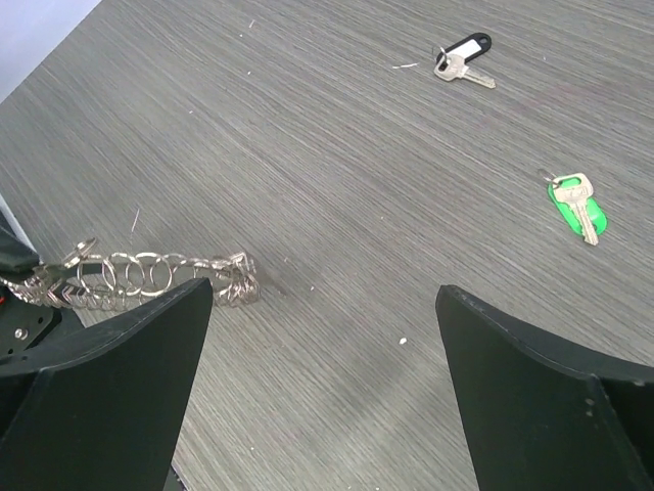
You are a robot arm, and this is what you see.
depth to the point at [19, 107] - 19.8in.
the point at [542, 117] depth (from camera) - 12.0in.
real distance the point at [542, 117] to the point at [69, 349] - 13.1in.
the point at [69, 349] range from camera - 3.3in.
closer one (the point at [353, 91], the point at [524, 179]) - The point at [524, 179].
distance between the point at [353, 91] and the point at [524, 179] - 6.6in.
